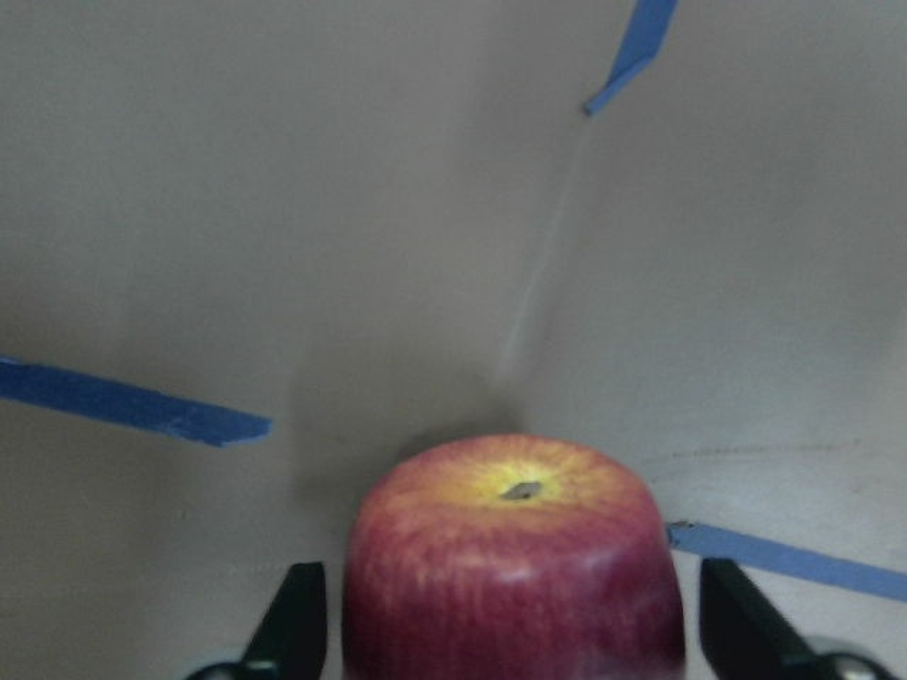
1. Distance, please: fingertips to the red apple located at (508, 558). Use centimetres. A rough figure will do. Leave out the unit.
5
